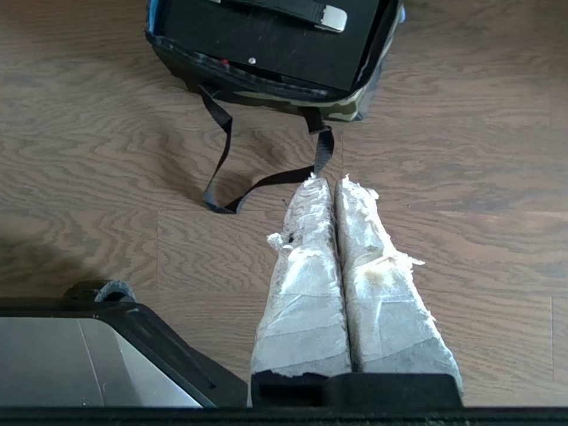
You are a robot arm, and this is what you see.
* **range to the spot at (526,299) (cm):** 55.7
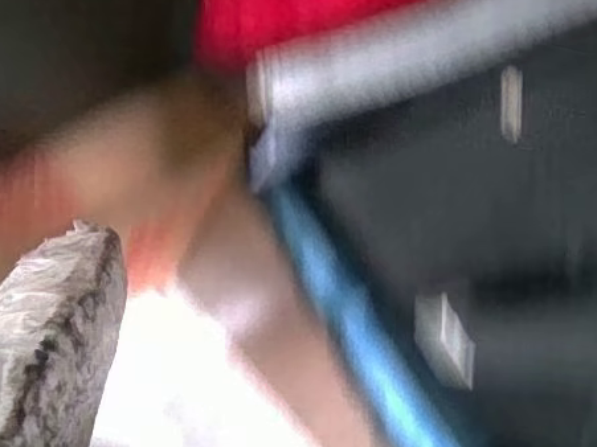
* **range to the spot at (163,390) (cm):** 97.7
